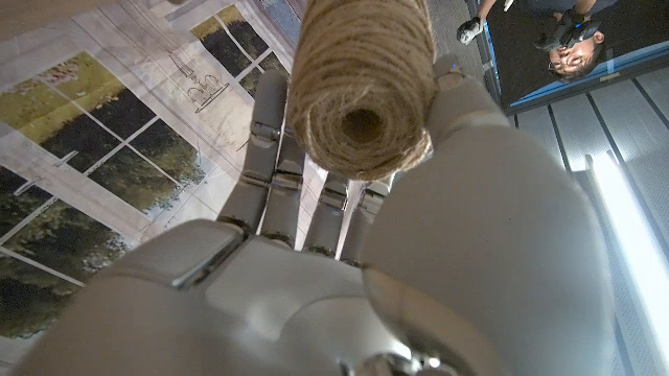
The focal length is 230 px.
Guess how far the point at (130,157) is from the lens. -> 40.5 cm
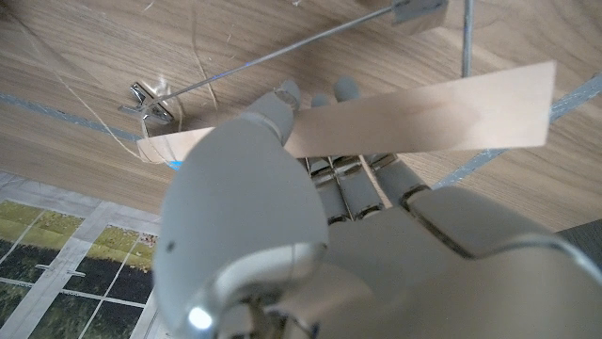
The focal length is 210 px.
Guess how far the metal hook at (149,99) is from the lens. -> 25.1 cm
